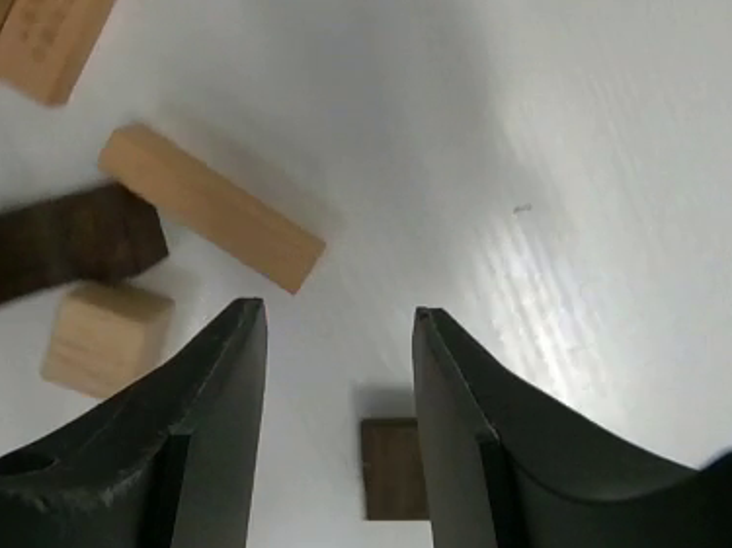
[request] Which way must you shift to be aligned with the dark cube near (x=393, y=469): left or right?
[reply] Right
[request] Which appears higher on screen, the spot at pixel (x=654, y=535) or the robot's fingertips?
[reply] The robot's fingertips
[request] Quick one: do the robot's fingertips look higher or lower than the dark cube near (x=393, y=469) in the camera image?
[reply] Higher
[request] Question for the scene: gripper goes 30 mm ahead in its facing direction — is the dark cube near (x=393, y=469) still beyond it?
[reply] No
